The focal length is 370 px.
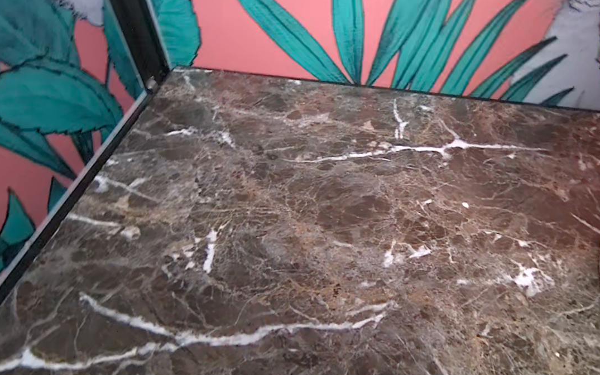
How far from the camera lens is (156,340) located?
11.21 inches

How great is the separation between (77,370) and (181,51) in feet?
1.271

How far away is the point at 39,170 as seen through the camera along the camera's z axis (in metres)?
0.417

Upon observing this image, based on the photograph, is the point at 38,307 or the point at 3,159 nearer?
the point at 38,307

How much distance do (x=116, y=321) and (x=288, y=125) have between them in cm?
23.6

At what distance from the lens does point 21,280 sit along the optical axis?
32.7 cm

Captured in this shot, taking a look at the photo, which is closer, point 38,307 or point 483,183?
point 38,307

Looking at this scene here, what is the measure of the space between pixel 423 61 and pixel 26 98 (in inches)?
16.47

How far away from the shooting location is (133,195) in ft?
1.238

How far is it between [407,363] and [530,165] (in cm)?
25.0

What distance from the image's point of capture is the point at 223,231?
0.343 metres

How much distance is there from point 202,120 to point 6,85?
159 millimetres

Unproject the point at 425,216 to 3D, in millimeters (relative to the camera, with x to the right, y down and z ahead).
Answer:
(118, 25, 335)

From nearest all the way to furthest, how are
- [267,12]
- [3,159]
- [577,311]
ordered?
[577,311] → [3,159] → [267,12]

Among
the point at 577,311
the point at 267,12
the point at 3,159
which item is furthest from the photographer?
the point at 267,12

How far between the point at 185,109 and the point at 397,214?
266 millimetres

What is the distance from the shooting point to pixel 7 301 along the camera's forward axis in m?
0.316

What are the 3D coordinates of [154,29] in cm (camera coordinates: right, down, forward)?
(-17.6, -18.7, 52.5)

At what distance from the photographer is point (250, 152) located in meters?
0.406

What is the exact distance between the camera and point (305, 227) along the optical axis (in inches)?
13.30

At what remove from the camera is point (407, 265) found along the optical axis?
0.995 feet

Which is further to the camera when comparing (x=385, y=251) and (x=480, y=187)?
(x=480, y=187)

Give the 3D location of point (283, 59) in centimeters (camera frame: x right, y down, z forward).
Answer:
(-1.7, -15.8, 51.8)
